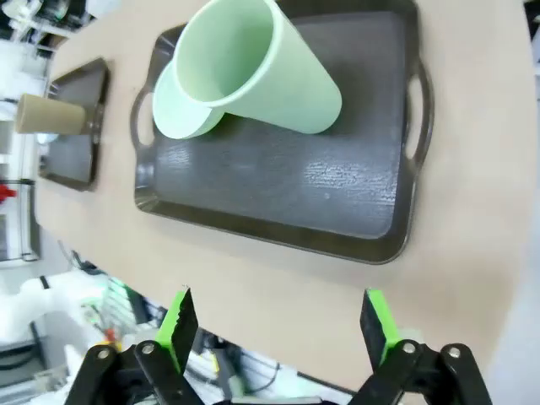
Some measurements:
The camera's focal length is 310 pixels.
Q: The surface at 394,183 is less than 200 mm from camera, true?
A: no
Q: the depth at the surface at 467,198?
A: ~245 mm
Q: how far is the surface at 411,26 from the surface at 153,228 in real life
A: ~445 mm
Q: I want to know how far the surface at 411,26 is from the camera.
A: ~248 mm
